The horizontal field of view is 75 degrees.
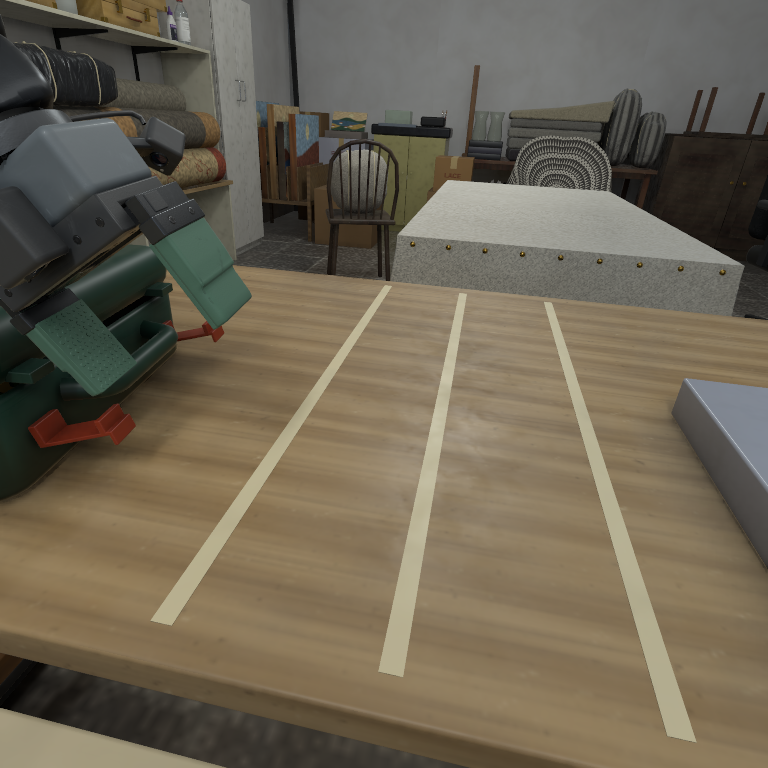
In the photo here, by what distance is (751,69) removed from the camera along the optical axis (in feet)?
14.61

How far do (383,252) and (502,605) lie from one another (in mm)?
4091

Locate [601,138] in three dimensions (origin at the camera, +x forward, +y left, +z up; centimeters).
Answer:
(466.5, -203.3, 229.4)

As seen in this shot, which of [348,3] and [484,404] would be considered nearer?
[484,404]

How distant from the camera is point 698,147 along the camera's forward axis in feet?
13.84

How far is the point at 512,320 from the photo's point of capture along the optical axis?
68.9 centimetres

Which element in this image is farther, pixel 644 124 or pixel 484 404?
pixel 644 124

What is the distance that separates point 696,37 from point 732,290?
16.212 feet

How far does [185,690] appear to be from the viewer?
0.796 feet

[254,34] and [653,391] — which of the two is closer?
[653,391]

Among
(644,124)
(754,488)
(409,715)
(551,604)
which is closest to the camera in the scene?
(409,715)

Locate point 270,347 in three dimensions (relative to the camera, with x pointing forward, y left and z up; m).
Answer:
(0.569, 0.129, 0.042)

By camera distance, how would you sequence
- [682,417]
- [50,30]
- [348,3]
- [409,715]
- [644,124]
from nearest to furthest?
[409,715]
[682,417]
[50,30]
[644,124]
[348,3]

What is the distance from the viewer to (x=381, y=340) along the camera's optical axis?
60.3 centimetres

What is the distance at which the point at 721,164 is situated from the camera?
166.77 inches

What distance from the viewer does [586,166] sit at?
4.14m

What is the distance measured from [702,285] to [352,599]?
1.03m

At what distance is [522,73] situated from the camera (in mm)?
4794

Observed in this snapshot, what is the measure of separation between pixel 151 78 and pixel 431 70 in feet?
9.44

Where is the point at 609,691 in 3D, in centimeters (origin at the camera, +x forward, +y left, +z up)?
(23.6, -10.7, -14.6)

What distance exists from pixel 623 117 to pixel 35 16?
414.2 centimetres

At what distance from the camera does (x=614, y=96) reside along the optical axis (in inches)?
186.40

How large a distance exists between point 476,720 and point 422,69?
5743 millimetres
